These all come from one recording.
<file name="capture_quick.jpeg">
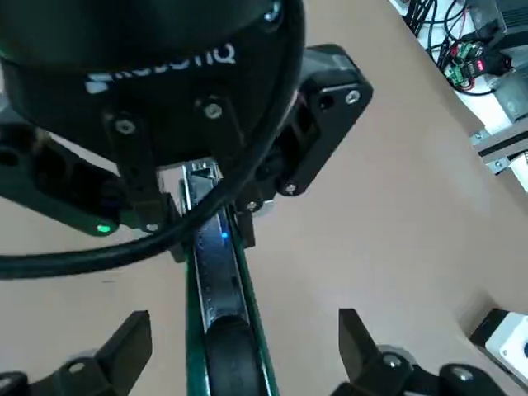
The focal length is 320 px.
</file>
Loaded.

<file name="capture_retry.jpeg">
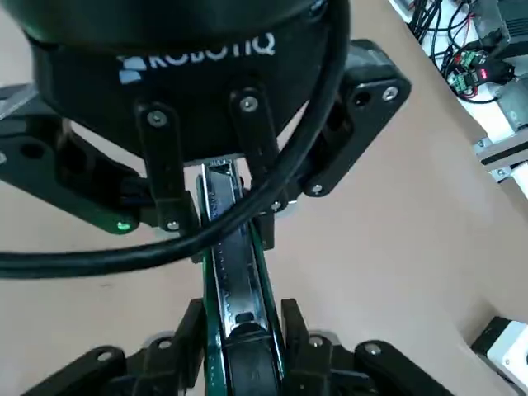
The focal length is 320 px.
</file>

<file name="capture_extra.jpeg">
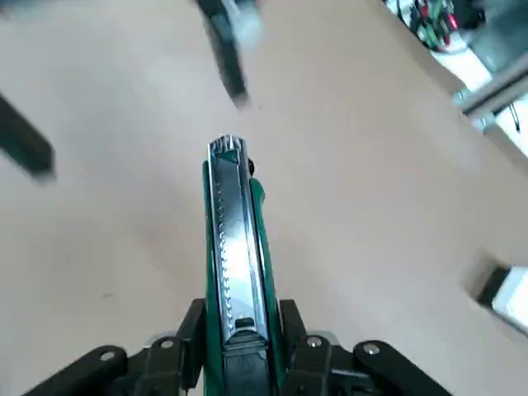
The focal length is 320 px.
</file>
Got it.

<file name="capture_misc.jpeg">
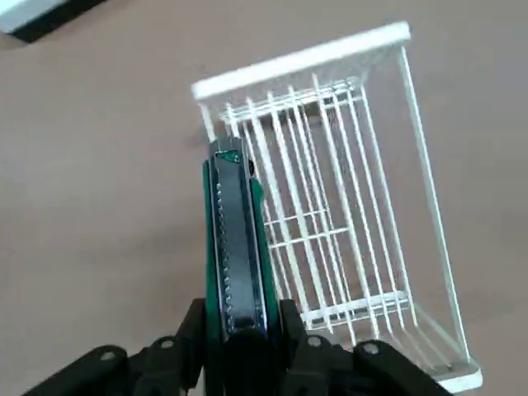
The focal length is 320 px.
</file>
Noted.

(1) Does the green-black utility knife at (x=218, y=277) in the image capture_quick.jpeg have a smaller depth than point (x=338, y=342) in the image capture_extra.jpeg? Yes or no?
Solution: Yes
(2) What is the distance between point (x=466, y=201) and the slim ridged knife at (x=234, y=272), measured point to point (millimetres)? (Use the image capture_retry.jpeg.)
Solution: 545 mm
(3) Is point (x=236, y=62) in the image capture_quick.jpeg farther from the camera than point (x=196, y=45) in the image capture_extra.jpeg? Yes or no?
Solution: No
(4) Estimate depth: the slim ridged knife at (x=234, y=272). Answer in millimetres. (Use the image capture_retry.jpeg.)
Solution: 139 mm
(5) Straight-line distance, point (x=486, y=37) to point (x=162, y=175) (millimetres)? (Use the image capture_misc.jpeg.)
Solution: 458 mm
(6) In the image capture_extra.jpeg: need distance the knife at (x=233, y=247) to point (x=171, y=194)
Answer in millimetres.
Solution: 417 mm
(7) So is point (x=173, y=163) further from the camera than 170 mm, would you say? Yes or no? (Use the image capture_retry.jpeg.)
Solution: No
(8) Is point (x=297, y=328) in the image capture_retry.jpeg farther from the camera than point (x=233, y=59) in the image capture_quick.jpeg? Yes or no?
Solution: Yes
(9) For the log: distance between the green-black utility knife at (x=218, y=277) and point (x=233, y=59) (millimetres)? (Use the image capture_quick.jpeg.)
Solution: 91 mm
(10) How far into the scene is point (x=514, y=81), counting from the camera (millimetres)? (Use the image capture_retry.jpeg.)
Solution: 585 mm
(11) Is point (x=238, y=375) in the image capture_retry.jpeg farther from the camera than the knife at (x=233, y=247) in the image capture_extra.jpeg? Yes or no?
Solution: No
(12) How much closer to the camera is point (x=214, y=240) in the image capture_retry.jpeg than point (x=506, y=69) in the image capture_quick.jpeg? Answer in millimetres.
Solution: 489 mm
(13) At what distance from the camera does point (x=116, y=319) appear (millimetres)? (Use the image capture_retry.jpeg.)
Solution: 498 mm
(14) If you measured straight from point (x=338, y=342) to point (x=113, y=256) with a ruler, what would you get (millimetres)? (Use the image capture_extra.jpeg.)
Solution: 383 mm
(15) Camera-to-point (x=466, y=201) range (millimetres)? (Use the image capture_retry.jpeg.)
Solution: 547 mm
